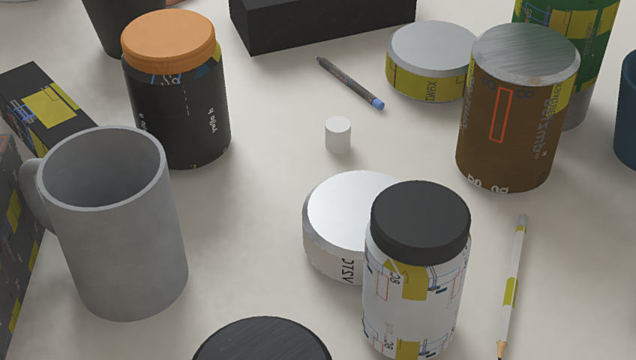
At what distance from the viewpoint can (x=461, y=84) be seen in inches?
25.34

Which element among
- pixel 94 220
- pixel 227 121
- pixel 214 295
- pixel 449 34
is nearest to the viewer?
pixel 94 220

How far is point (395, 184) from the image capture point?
431mm

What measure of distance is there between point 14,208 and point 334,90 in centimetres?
29.4

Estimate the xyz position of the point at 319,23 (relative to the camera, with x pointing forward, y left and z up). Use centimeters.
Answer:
(71.1, -0.1, 14.7)

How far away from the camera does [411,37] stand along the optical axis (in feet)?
2.194

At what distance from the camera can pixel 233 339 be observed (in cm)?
44.3

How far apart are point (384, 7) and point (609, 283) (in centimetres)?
34.4

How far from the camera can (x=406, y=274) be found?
0.409 m

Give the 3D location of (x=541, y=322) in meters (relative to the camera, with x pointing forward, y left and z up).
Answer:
(0.491, -0.146, -0.092)

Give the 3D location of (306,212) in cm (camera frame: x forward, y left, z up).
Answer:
(51.7, 0.8, -2.2)

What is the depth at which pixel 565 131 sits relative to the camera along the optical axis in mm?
628

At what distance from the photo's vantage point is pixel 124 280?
46.6cm

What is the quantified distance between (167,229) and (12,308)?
0.390ft

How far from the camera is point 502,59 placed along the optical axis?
1.686 ft

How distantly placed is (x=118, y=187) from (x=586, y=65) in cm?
36.2

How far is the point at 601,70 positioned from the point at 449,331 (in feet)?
1.145

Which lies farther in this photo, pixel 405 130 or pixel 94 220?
pixel 405 130

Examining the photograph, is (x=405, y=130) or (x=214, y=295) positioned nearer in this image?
(x=214, y=295)

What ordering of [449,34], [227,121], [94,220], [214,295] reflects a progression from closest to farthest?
[94,220] → [214,295] → [227,121] → [449,34]

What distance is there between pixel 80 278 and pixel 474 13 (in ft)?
1.567

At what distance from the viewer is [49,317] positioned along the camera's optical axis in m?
0.498

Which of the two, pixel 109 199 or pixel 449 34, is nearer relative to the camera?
pixel 109 199
